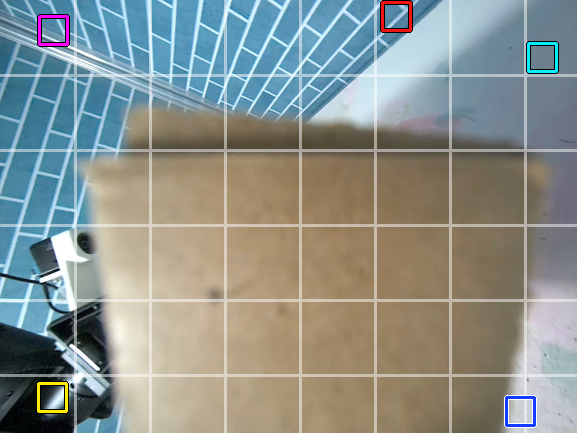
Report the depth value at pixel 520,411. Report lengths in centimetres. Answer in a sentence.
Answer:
The estimated depth of pixel 520,411 from the camera is 17.7 cm.
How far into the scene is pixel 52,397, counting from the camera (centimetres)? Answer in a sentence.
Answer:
The distance between the camera and pixel 52,397 comes out to 25.4 cm.
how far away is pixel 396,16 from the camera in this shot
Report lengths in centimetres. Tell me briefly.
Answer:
The z-distance from the camera to pixel 396,16 is 40.6 cm.
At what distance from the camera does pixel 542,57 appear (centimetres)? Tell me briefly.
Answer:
Pixel 542,57 lies at roughly 21.7 cm from the camera.
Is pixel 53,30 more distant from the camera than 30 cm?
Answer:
Yes.
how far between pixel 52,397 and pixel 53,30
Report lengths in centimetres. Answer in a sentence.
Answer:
The segment joining pixel 52,397 and pixel 53,30 has a length of 69.9 cm.
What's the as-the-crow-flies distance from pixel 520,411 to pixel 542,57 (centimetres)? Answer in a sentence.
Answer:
Taking depth into account, pixel 520,411 and pixel 542,57 are 30.4 cm apart.
